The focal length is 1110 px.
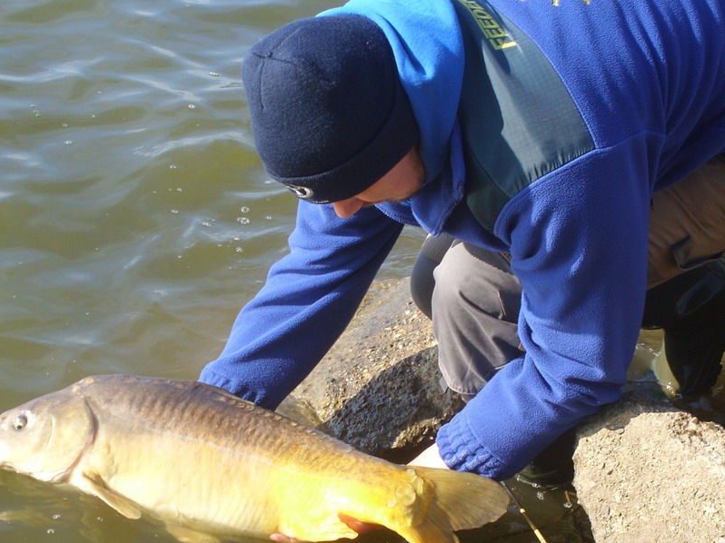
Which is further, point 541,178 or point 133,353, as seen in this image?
point 133,353

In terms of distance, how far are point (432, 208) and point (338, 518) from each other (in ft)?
3.31

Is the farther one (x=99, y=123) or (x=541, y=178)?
(x=99, y=123)

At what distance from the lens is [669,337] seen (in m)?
4.23

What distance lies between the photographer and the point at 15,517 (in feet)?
12.3

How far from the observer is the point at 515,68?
8.83ft

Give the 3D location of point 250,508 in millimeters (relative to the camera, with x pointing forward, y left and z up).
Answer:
(3413, 350, -739)

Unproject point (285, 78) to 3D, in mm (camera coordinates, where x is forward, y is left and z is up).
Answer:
(2520, 174, 435)

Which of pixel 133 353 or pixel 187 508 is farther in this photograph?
pixel 133 353

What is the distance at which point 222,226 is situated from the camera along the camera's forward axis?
5562 mm

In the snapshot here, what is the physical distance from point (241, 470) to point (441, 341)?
847 mm

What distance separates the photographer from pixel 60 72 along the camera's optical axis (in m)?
6.44

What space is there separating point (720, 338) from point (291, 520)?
1.83 meters

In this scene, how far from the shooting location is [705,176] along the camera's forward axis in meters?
3.49

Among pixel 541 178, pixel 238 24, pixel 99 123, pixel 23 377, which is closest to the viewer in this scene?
pixel 541 178

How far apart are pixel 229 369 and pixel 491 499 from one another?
3.46 feet

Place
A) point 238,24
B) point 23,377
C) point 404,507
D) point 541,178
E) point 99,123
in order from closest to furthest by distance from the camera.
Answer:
1. point 541,178
2. point 404,507
3. point 23,377
4. point 99,123
5. point 238,24

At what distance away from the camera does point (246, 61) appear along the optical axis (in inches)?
104

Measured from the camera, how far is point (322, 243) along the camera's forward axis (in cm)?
360

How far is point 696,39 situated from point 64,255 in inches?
125

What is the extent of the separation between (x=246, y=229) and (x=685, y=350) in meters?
2.31

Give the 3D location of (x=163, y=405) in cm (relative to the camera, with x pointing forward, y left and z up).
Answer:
(349, 63, -43)

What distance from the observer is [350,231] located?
353 centimetres
